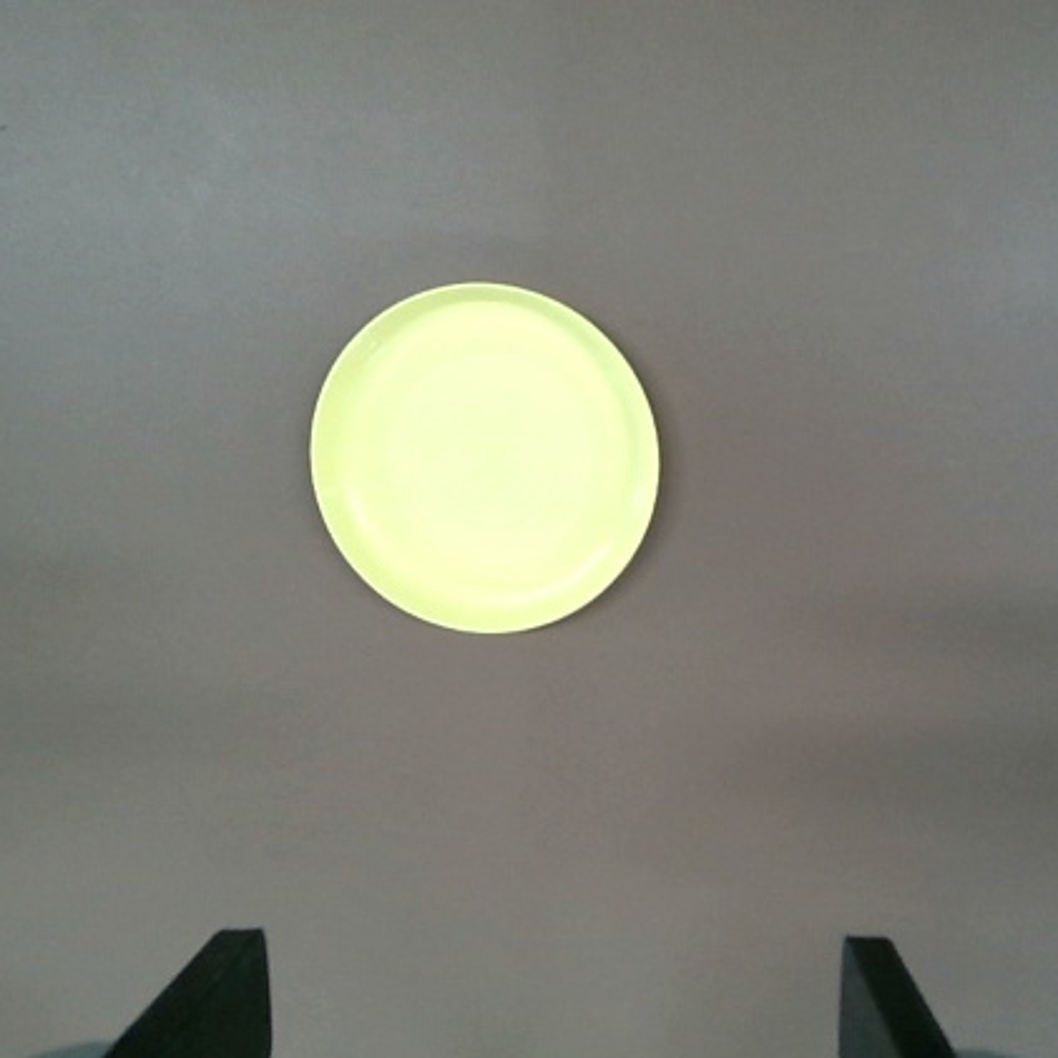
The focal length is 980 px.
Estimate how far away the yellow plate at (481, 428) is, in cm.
52.2
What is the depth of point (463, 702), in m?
0.568
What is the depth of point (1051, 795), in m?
0.573
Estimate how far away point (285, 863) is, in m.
0.594
